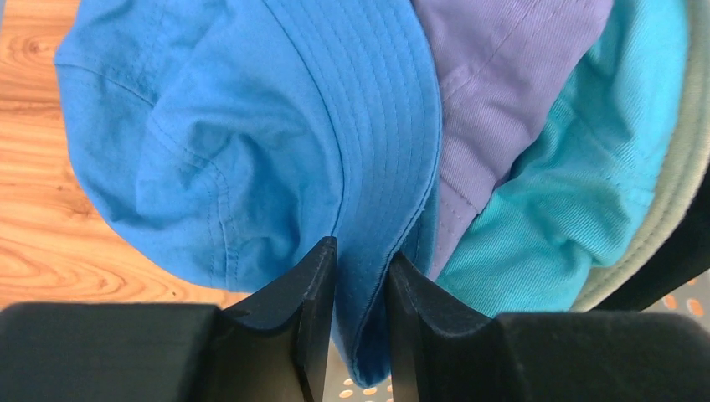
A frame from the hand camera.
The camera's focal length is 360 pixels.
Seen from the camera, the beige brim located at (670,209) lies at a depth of 4.7 inches.
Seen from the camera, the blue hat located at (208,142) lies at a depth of 6.4 inches.
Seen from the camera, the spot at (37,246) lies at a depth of 11.6 inches.
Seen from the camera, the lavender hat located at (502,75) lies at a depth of 4.6 inches.
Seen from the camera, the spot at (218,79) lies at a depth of 6.1 inches.
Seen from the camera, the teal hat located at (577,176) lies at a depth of 4.3 inches.
